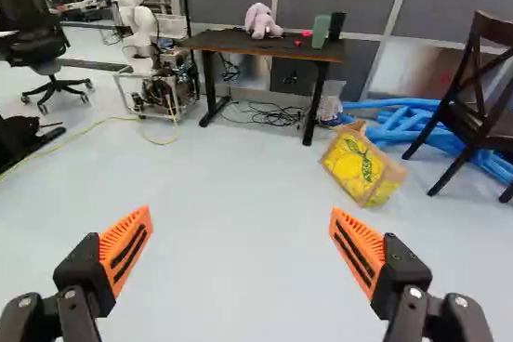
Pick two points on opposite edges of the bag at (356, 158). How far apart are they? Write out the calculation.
Actual size ~ 44.0 cm
Opposite edges: (337, 135), (388, 197)
Apparent size = sqrt((388 - 337)**2 + (197 - 135)**2) = 80 px
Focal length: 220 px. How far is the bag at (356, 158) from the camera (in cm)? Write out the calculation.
Depth = focal length * actual size / apparent size = 220 * 44.0 / 80 = 121.0 cm
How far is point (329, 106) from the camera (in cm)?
176.5
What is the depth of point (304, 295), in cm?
90.1
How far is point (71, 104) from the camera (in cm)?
217.5
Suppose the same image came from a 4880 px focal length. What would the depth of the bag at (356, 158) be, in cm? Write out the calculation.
Depth = focal length * actual size / apparent size = 4880 * 44.0 / 80 = 2684.0 cm
